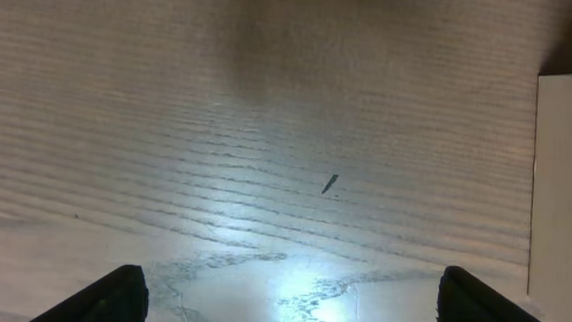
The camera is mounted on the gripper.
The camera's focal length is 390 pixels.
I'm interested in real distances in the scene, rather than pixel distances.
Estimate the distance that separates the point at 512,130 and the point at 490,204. About 4.4 cm.
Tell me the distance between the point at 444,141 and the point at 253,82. Estimated: 11.1 cm.
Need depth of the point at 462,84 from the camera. I'd estimate 20.8 cm.
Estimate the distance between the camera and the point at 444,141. About 21.5 cm.
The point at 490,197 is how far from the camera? Somewhere near 22.2 cm.
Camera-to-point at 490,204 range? Roughly 22.3 cm from the viewpoint.
